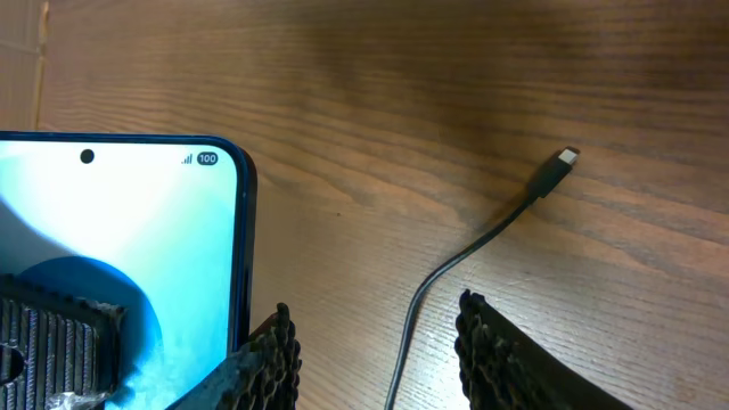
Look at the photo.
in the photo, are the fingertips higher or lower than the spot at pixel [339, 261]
lower
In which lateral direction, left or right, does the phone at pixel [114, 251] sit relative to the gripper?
left
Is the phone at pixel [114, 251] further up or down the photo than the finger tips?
up
